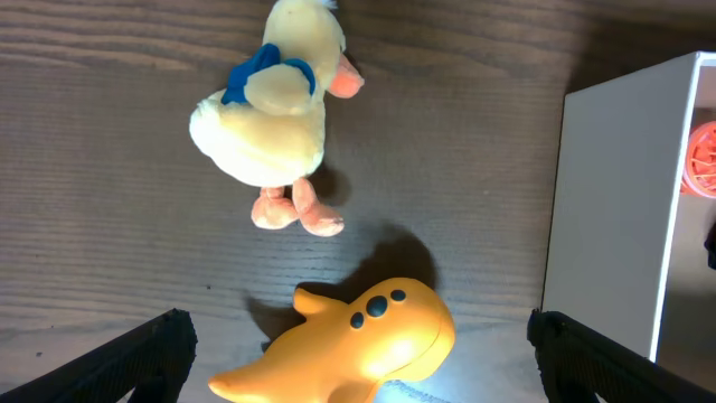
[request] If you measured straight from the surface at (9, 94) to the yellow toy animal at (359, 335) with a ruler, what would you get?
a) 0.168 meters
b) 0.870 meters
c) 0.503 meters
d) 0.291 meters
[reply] d
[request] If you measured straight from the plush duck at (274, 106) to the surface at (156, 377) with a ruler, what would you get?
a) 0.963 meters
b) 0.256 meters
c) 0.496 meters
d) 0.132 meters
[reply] d
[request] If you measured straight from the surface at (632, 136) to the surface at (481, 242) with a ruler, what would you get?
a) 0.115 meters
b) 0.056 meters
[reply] a
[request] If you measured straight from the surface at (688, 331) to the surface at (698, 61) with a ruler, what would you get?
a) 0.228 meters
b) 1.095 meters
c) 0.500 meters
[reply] a
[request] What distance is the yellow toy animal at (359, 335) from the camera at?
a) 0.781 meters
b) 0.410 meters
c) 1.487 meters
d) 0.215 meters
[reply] d
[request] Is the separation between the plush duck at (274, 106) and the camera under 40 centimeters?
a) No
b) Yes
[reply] b
